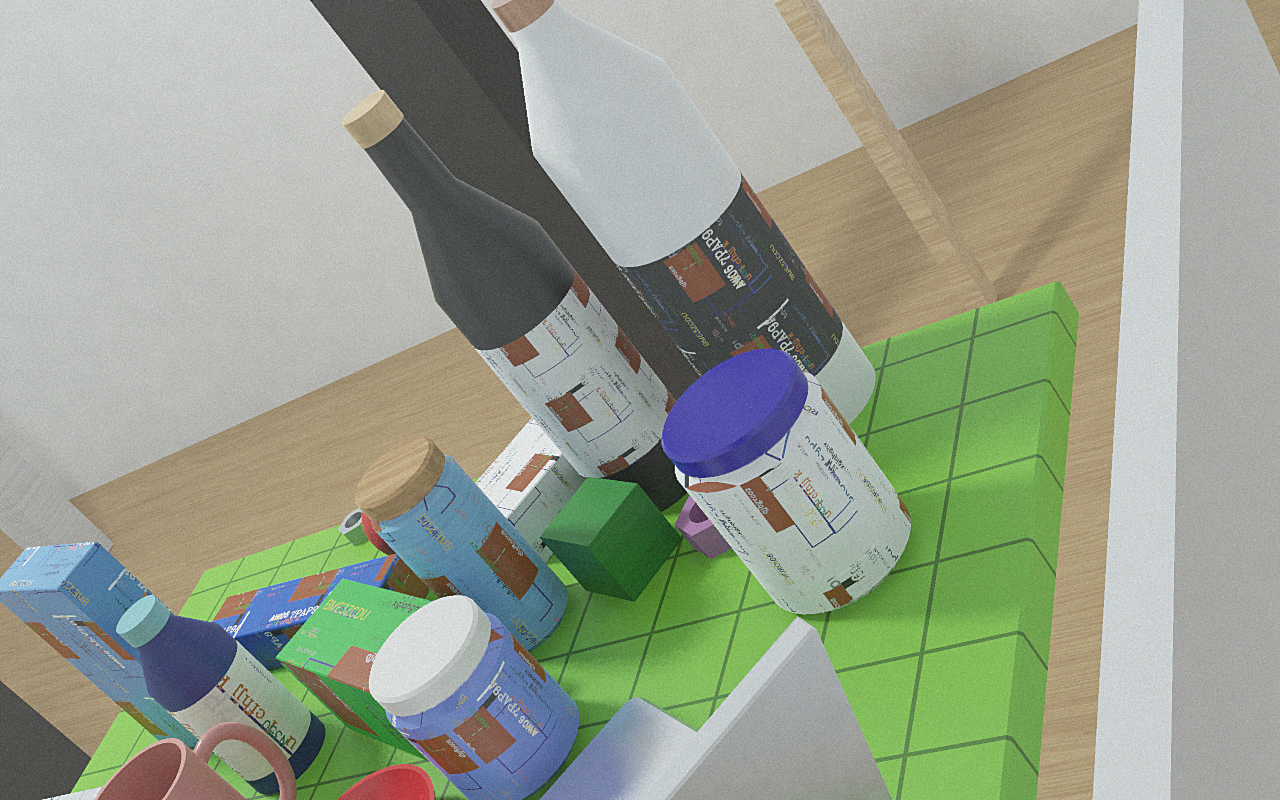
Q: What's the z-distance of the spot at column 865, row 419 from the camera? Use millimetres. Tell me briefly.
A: Its depth is about 935 millimetres.
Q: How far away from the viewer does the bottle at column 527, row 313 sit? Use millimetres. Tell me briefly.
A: 915 millimetres, roughly.
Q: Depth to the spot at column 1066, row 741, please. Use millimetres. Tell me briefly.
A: I'd say 1896 millimetres.
